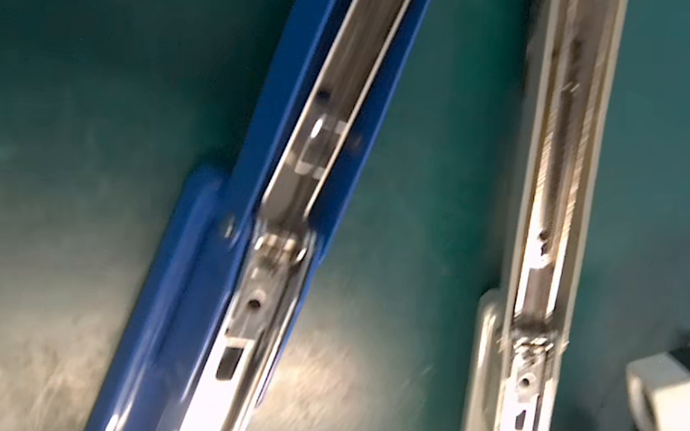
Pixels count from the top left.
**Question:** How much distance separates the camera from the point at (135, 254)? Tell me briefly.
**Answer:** About 160 millimeters.

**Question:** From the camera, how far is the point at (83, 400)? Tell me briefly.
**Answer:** Maybe 170 millimeters.

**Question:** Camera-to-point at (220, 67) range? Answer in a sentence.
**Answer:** The depth is 149 millimeters.

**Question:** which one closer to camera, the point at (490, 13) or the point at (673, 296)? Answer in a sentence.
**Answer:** The point at (490, 13) is in front.

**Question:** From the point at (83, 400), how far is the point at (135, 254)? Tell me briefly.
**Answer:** Around 40 millimeters.

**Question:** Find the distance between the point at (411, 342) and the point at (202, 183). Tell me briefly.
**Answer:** Roughly 97 millimeters.

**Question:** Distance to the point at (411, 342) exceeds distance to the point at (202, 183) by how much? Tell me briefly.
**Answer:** by 55 millimeters

